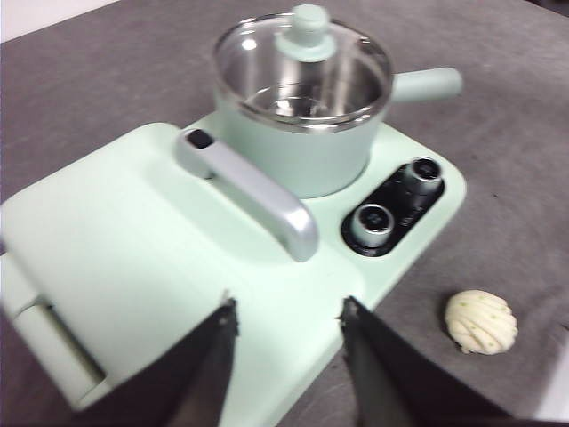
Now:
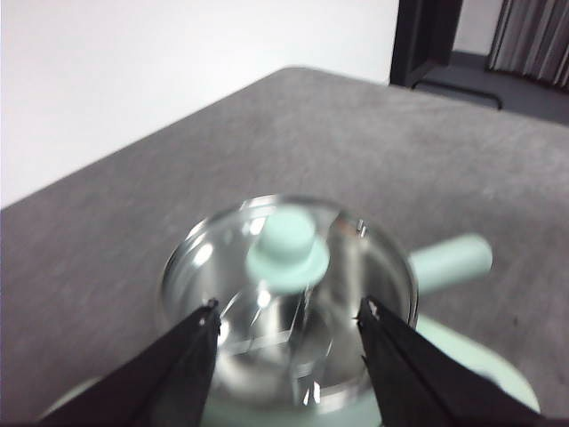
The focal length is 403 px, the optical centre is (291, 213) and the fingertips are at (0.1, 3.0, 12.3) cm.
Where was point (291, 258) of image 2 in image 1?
[308, 40]
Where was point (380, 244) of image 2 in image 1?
[377, 59]
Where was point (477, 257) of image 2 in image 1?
[449, 85]
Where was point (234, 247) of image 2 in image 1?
[269, 44]
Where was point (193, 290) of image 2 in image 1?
[238, 67]
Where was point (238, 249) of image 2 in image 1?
[272, 45]
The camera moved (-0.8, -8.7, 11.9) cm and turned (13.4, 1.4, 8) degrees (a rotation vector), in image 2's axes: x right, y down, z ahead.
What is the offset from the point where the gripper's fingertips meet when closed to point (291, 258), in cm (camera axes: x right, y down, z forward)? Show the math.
In image 1: (308, 40)
Lens distortion: small
Without the rotation = (308, 40) rotated by (-13.4, -1.4, -8) degrees = (281, 143)
Disparity in y = 143 - 258 = -115 px
Pixels from centre = 143 - 213 = -70 px
Depth = (focal length * move down - pixels from centre * move ahead) / disparity = (403 * (-8.7) - (-70) * 11.9) / (-115) = (-3506.1 - (-833)) / (-115) = -2673.1 / (-115) = 23.2 cm
Right of the camera = (x - centre x) * depth / focal length = (291 - 291) * 23.2 / 403 = 0.0 cm
Down from the camera = (y - centre y) * depth / focal length = (258 - 213) * 23.2 / 403 = 2.6 cm
From the fingertips = (right, down, depth) - fingertips = (0.0, 2.6, 23.2) - (0.1, 3.0, 12.3) = (-0.1, -0.4, 10.9) cm
Would the fingertips close on that exact spot? no
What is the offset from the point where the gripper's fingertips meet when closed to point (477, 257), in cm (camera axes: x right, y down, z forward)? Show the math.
In image 1: (449, 85)
Lens distortion: small
Without the rotation = (449, 85) rotated by (-13.4, -1.4, -8) degrees = (418, 165)
Disparity in y = 165 - 257 = -92 px
Pixels from centre = 165 - 213 = -48 px
Depth = (focal length * move down - pixels from centre * move ahead) / disparity = (403 * (-8.7) - (-48) * 11.9) / (-92) = (-3506.1 - (-571.2)) / (-92) = -2934.9 / (-92) = 31.9 cm
Right of the camera = (x - centre x) * depth / focal length = (477 - 291) * 31.9 / 403 = 14.7 cm
Down from the camera = (y - centre y) * depth / focal length = (257 - 213) * 31.9 / 403 = 3.5 cm
From the fingertips = (right, down, depth) - fingertips = (14.7, 3.5, 31.9) - (0.1, 3.0, 12.3) = (14.6, 0.5, 19.6) cm
Would the fingertips close on that exact spot? no
